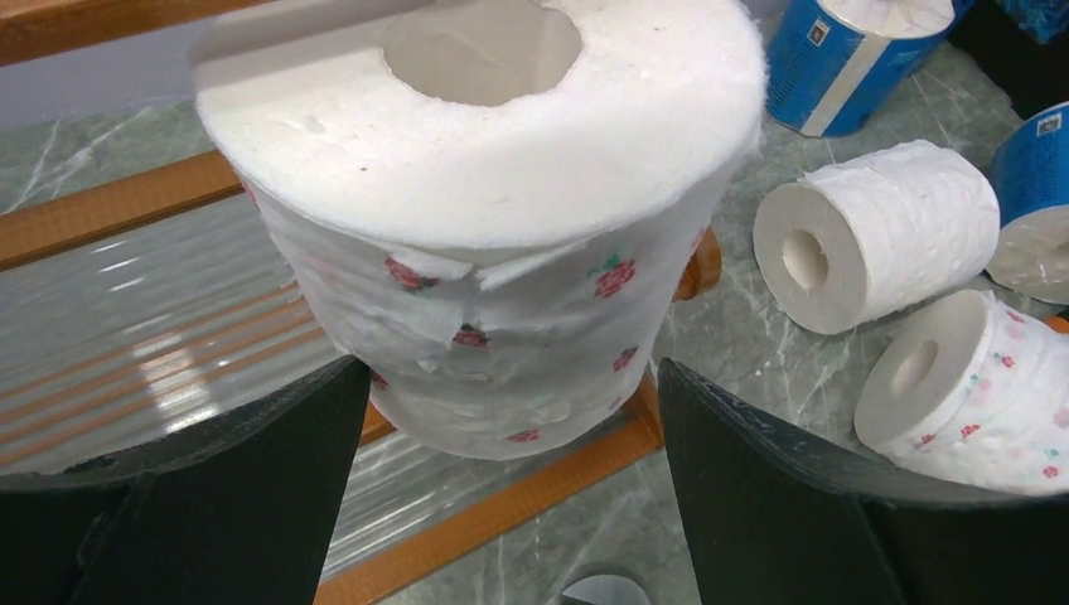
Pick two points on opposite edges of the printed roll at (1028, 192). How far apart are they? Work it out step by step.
Actual span ≈ 12.9 cm
Opposite edges: (1028, 121), (1028, 294)
Span in pixels = 294 − 121 = 173 px
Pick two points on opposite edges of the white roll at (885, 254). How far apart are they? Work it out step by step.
Actual span ≈ 9.7 cm
Opposite edges: (850, 161), (905, 306)
Span in pixels = √((905 − 850)² + (306 − 161)²) = 155 px
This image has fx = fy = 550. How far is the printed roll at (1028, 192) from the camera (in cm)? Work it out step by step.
Depth = focal length × actual span / span in pixels = 550 × 12.9 / 173 = 41.0 cm
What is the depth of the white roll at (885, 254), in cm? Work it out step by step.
Depth = focal length × actual span / span in pixels = 550 × 9.7 / 155 = 34.4 cm
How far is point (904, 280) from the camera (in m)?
0.323
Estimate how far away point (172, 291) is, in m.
0.372
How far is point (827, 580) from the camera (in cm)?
6.5
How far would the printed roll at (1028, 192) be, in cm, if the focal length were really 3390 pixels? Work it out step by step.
Depth = focal length × actual span / span in pixels = 3390 × 12.9 / 173 = 252.8 cm
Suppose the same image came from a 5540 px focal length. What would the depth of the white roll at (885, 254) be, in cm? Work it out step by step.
Depth = focal length × actual span / span in pixels = 5540 × 9.7 / 155 = 346.7 cm
